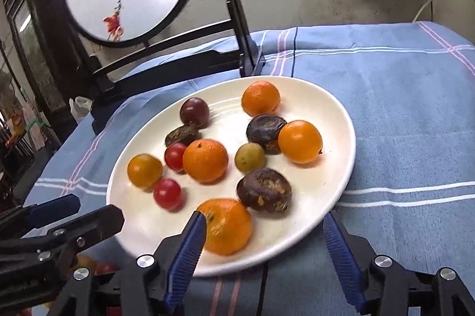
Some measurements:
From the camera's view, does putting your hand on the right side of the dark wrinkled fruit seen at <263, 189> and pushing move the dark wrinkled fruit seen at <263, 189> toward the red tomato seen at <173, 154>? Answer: Yes
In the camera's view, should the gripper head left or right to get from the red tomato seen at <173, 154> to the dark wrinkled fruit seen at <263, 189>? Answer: Right
